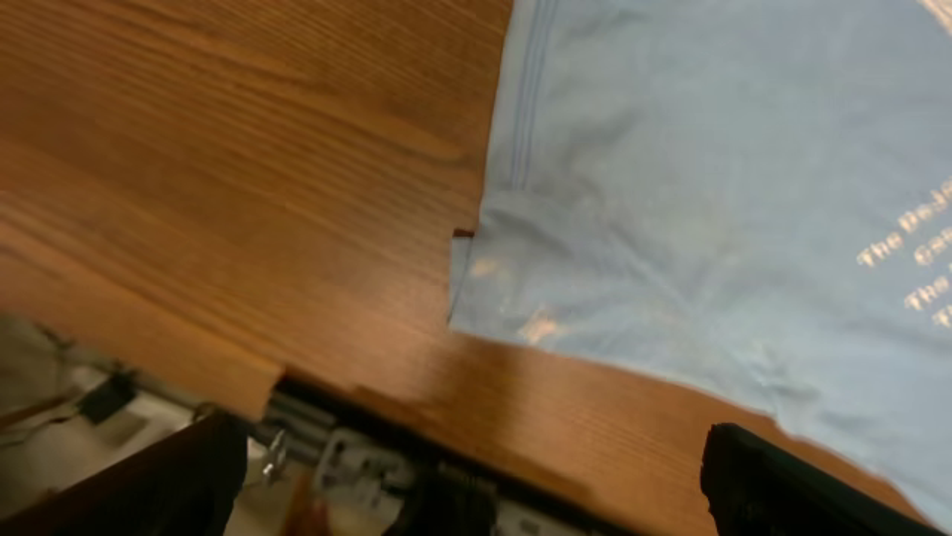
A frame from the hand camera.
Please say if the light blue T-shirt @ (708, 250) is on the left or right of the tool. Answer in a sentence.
Relative to my fingers, the light blue T-shirt @ (708, 250) is on my right.

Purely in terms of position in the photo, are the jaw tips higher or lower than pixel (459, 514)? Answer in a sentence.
The jaw tips are higher in the photo.

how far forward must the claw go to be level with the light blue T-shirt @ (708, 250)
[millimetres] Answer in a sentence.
Looking down the gripper's axis, the fingertips are behind the light blue T-shirt @ (708, 250) by 180 millimetres.

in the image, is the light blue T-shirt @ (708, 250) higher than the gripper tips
Yes.

